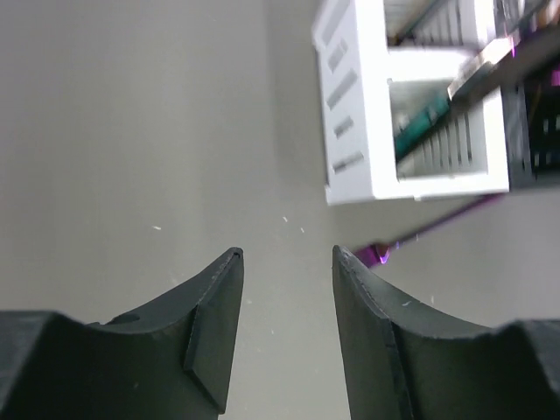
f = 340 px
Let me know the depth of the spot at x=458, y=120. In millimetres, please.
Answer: Roughly 278 millimetres.
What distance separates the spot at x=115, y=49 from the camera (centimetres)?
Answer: 34.5 centimetres, roughly.
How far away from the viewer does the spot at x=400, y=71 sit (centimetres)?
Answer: Roughly 24.4 centimetres.
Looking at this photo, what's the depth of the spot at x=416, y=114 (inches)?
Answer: Roughly 11.1 inches from the viewpoint.
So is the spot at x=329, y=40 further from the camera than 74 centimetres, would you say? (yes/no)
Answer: no
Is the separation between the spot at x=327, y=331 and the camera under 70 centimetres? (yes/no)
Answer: yes
